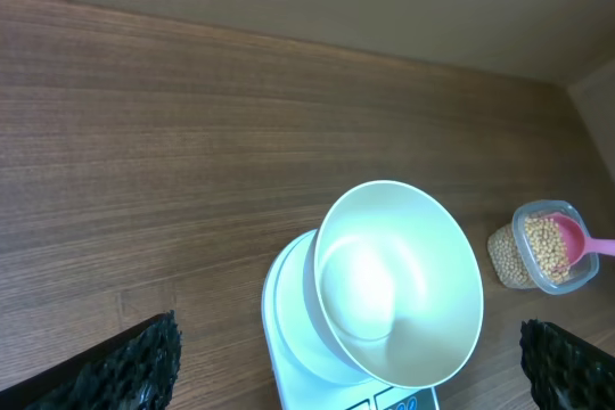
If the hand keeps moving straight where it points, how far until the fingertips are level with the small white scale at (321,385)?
0.139 m.
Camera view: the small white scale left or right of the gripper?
Left.
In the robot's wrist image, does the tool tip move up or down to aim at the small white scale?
Down.
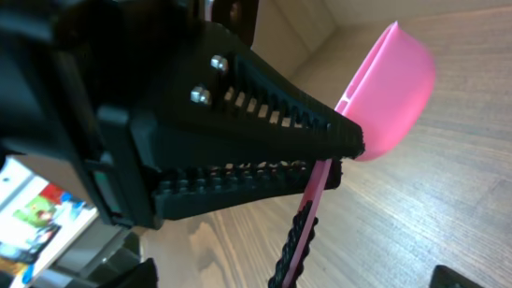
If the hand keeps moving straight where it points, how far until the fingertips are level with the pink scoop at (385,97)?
0.064 m.
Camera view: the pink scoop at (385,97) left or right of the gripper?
Right.
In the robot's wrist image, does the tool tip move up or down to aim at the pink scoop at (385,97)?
Up.
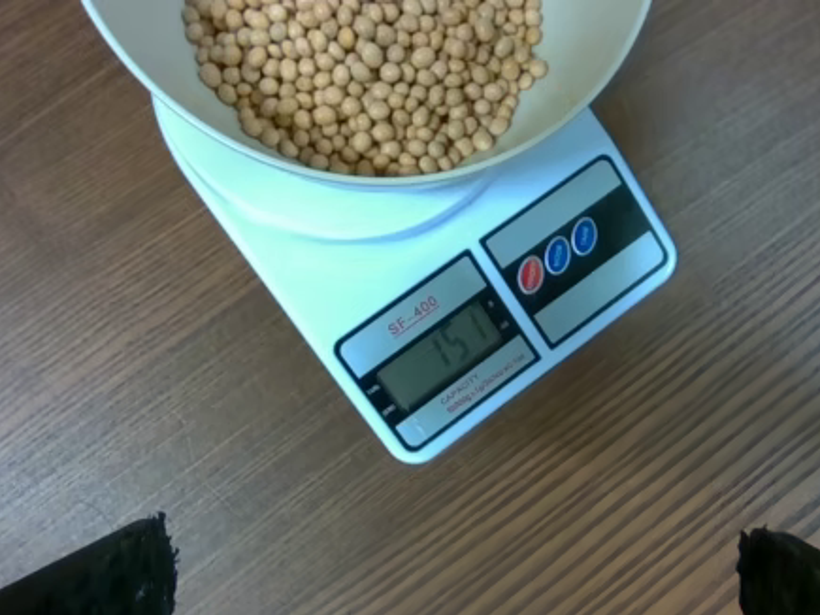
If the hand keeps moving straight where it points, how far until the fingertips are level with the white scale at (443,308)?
0.159 m.
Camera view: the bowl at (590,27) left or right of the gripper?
Right.
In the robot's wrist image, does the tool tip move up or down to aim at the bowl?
Up.
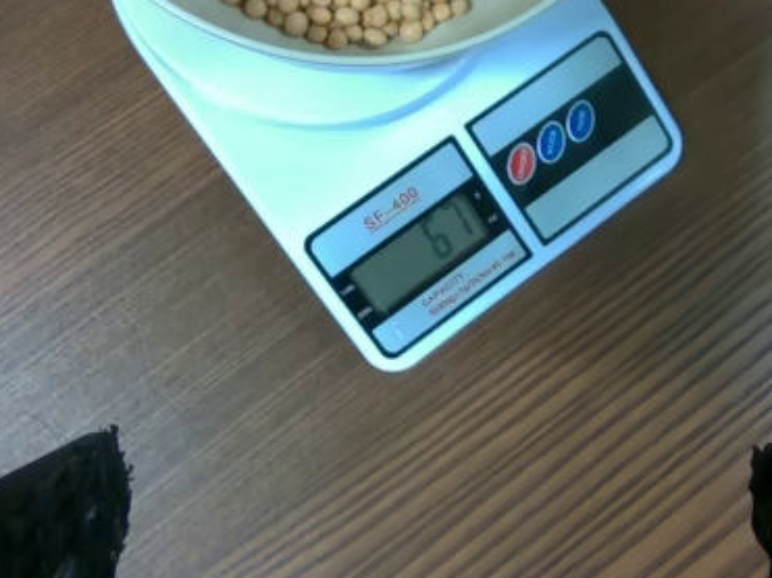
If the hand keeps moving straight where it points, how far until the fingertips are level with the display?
0.156 m.
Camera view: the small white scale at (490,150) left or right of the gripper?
Right.
